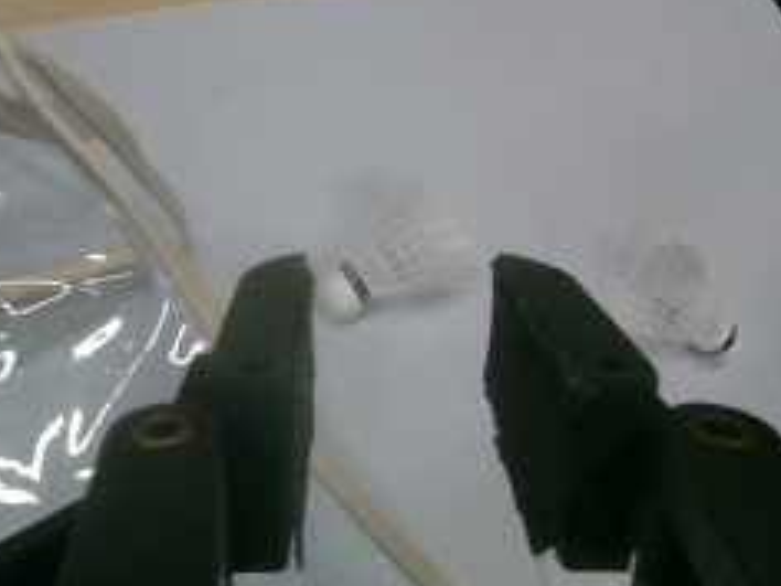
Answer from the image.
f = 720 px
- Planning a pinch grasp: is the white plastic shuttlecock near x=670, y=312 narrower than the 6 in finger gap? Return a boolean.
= true
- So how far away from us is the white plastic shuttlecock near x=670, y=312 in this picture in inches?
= 17.8
